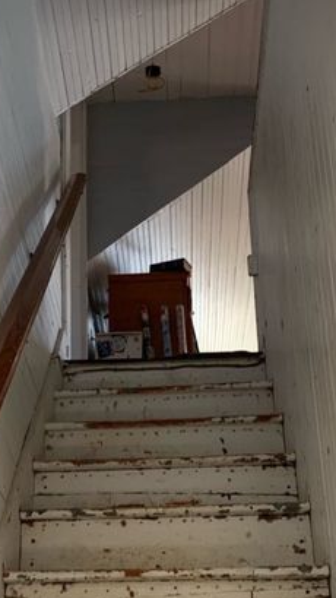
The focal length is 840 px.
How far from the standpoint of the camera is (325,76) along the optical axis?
1.99 meters

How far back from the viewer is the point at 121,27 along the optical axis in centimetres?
363

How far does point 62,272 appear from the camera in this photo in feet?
13.1

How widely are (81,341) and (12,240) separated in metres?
2.24

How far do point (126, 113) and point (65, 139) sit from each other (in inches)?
81.7

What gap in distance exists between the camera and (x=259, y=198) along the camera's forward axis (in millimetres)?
3501

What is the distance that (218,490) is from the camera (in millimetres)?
2413

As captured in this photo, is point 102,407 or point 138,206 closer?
point 102,407

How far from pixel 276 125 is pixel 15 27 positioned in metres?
0.88

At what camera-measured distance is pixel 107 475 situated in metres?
2.46

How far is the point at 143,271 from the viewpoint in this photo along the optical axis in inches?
264

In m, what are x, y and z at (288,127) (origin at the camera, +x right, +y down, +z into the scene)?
(0.36, -0.50, 2.61)

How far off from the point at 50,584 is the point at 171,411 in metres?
1.09

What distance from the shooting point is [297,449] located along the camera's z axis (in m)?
2.44

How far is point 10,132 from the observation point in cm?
255

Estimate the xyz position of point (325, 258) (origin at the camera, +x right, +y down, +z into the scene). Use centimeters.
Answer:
(37, -9, 203)

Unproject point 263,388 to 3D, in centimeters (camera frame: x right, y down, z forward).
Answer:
(35, 32, 302)

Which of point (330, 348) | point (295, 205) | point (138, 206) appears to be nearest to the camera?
point (330, 348)

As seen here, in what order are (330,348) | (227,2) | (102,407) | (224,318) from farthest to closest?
(224,318), (227,2), (102,407), (330,348)

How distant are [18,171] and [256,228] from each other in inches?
51.4

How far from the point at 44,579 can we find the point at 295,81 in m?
1.51

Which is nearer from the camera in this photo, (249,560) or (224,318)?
(249,560)
